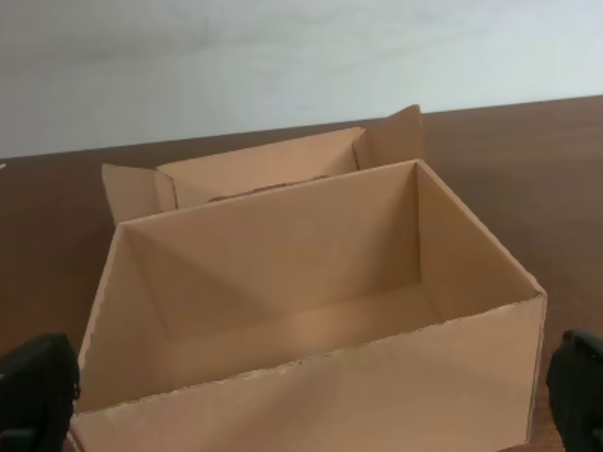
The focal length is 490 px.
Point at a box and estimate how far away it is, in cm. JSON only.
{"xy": [315, 322], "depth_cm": 33.7}
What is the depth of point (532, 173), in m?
0.47
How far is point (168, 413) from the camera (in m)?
0.18
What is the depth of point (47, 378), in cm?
8.5
